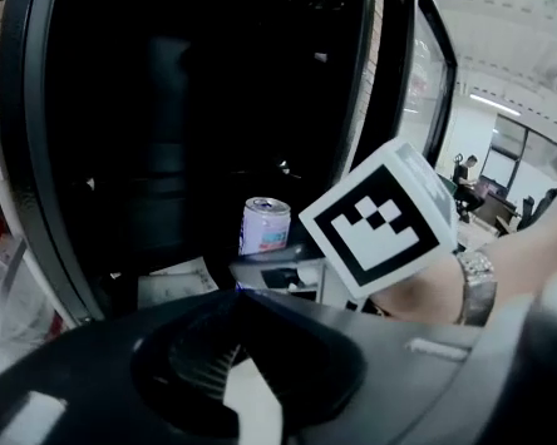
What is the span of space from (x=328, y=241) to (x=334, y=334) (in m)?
0.057

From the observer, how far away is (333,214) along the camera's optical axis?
0.108 metres

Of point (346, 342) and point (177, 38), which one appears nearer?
point (346, 342)

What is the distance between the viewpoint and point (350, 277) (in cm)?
11.2

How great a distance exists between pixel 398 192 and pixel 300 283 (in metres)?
0.101

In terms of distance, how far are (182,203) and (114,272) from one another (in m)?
0.299

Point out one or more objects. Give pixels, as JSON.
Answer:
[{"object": "bottle", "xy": [265, 225]}]

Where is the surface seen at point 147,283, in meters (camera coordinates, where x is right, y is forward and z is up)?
(-0.385, 0.477, -0.199)

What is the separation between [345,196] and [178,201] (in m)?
0.476

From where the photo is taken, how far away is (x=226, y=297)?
96 millimetres

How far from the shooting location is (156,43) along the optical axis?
8.88 inches

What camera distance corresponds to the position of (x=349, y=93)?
0.229 meters

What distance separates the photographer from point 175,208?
1.537 ft

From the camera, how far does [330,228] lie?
0.362 ft

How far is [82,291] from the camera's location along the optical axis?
0.383 feet

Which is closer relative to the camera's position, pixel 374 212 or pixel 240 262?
pixel 374 212

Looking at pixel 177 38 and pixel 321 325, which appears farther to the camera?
pixel 177 38

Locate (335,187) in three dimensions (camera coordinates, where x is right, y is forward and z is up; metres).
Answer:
(0.031, 0.103, 0.019)
